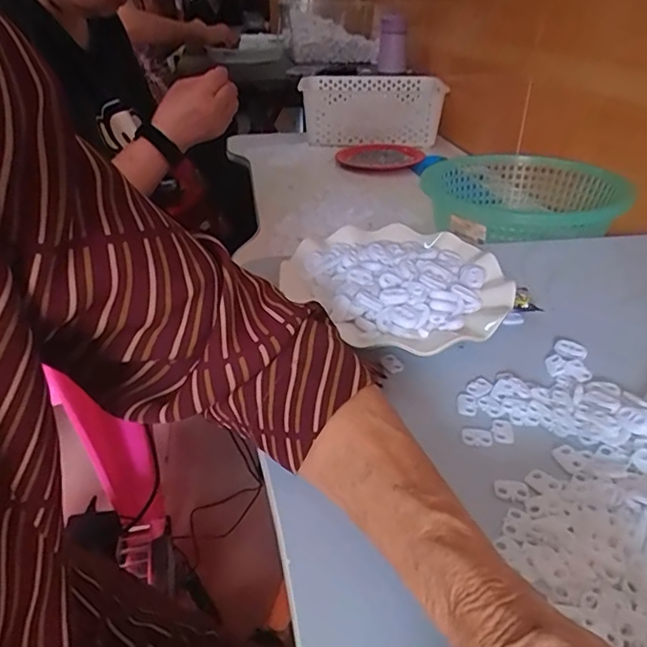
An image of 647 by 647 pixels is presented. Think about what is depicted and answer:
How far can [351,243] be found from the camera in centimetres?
48.7

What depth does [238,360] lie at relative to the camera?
283 millimetres

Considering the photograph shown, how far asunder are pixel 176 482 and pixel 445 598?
3.612 ft

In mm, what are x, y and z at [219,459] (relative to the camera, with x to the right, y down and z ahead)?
(-226, 297, 1174)

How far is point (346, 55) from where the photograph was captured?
1622 millimetres

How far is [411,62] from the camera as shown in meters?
1.58

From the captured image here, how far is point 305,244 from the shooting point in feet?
1.60

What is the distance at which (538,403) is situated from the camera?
34.6cm

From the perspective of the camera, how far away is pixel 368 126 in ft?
4.12

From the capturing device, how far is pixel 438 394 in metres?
0.36

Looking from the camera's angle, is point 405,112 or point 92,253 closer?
point 92,253

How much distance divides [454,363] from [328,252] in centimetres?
15.7

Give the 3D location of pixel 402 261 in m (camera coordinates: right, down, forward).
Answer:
(0.066, -0.053, 0.453)

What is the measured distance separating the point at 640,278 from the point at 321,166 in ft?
2.28

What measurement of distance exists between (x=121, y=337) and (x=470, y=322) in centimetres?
24.6

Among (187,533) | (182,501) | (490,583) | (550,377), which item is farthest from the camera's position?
(182,501)

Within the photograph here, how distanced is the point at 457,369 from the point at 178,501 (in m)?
0.98

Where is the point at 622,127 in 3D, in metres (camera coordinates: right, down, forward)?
(0.413, -0.270, 0.743)

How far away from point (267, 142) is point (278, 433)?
3.359 feet

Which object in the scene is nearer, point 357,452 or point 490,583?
point 490,583

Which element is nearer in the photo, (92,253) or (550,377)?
(92,253)

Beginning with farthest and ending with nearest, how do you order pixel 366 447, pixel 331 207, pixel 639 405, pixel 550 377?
1. pixel 331 207
2. pixel 550 377
3. pixel 639 405
4. pixel 366 447

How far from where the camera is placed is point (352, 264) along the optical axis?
46.0 centimetres
